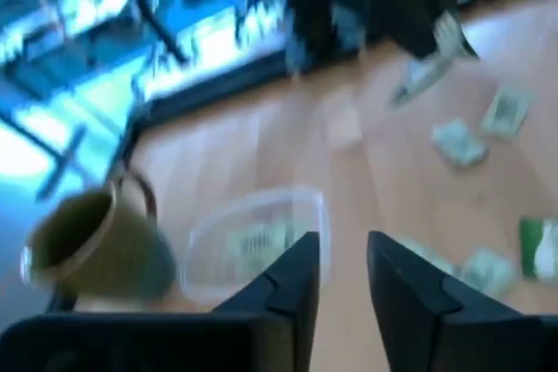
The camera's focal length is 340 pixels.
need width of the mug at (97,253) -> About 4.7 in
